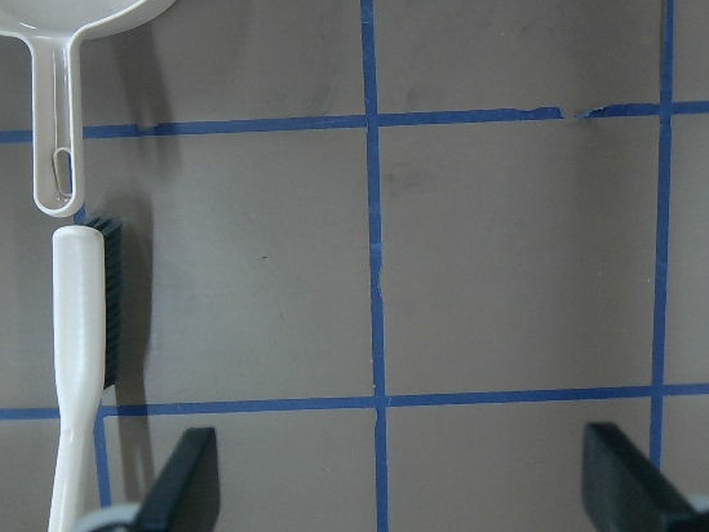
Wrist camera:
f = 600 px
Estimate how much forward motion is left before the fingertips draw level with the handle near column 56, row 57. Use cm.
27.4
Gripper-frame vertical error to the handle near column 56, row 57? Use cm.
14.9 up
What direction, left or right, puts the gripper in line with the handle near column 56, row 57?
left
